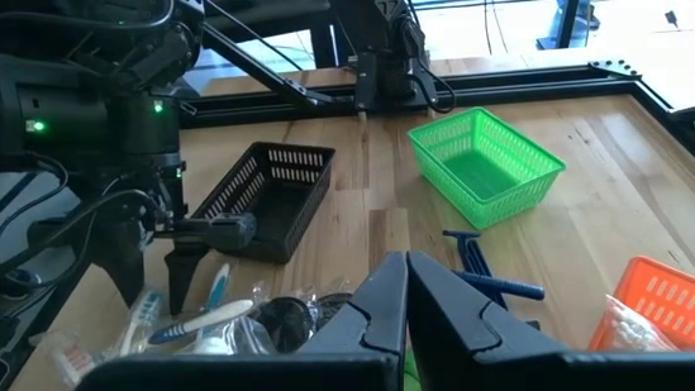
Weighing the point at (246,352) against the point at (652,155) for camera distance, the nearer is the point at (246,352).
From the lens, the point at (504,213) is about 0.424 m away.
The camera sees the point at (157,85) at a depth of 0.336 m.
In camera coordinates, the point at (548,248) has a depth of 0.402 m.
The camera's distance to the point at (252,109) comes out to 0.665 m.
